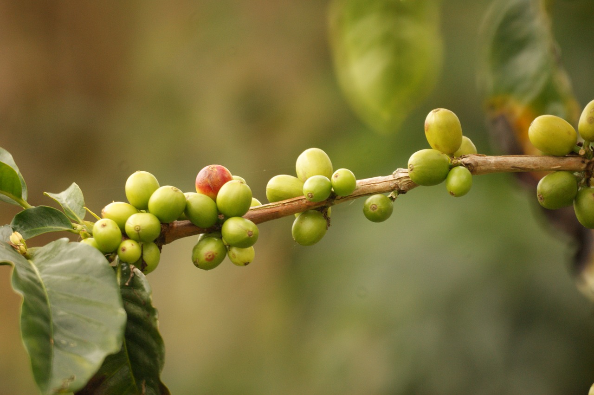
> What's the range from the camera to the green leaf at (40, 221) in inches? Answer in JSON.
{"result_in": 9}
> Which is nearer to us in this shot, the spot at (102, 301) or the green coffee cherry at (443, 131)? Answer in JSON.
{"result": "spot at (102, 301)"}
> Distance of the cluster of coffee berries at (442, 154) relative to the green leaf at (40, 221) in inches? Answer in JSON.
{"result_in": 5}
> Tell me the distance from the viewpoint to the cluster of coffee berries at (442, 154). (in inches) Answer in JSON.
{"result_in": 9}
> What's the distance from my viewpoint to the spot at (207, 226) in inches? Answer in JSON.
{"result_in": 9}
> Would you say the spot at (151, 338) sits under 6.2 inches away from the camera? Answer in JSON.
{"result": false}
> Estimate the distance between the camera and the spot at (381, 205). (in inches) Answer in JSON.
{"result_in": 9}
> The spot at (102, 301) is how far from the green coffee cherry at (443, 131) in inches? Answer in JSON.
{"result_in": 5}
